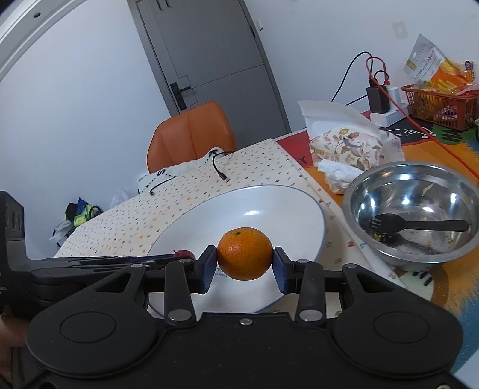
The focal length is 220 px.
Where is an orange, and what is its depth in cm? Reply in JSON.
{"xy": [245, 250], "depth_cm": 12.7}
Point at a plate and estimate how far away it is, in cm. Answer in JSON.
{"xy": [285, 214], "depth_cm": 25.7}
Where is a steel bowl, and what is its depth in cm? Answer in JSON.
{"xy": [415, 191], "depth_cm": 18.8}
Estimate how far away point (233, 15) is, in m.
1.351
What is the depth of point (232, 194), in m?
0.310
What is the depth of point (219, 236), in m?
0.286
